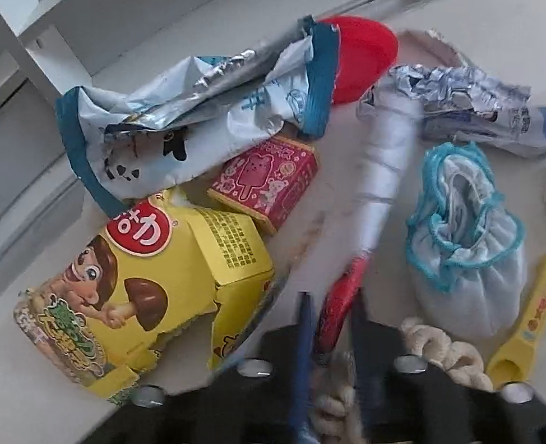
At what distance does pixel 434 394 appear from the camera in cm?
6.2

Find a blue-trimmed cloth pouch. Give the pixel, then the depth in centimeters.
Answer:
(462,239), 12.4 centimeters

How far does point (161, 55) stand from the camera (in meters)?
0.324

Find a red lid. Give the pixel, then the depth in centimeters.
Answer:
[360,50], 22.3 centimeters

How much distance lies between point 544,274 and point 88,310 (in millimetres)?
221

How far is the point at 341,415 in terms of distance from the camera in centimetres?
11.4

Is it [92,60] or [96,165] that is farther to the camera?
[92,60]

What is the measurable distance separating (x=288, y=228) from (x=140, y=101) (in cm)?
10.0

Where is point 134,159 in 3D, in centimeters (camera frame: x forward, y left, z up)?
(16.8, 7.3, 3.2)

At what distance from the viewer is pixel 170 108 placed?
146mm

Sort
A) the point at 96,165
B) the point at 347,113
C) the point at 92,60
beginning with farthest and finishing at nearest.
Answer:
the point at 92,60 > the point at 347,113 > the point at 96,165

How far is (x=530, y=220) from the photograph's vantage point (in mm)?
145

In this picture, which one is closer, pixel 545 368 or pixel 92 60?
pixel 545 368

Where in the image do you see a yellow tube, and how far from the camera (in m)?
(531, 317), 0.116 m

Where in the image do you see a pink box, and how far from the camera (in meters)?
(269, 179), 0.181 meters

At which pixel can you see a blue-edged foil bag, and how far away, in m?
(195, 110), 0.151 m

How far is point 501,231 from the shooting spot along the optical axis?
0.117 m

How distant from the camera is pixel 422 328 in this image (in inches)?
4.65

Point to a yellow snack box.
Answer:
(140, 277)

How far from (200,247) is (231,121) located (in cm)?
6.6

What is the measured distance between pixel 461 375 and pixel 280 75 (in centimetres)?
16.8

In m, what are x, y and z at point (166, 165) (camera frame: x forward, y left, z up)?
(0.165, 0.054, 0.027)

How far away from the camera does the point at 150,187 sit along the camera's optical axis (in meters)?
0.167
